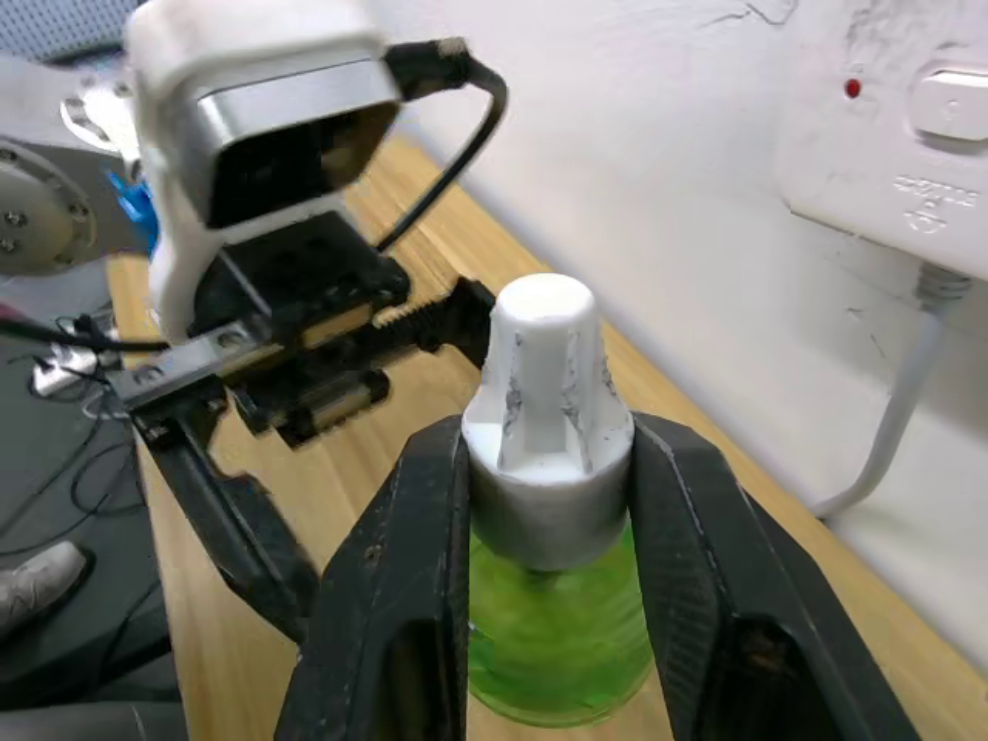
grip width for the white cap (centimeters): 2.4
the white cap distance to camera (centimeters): 8.4
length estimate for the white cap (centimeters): 4.4
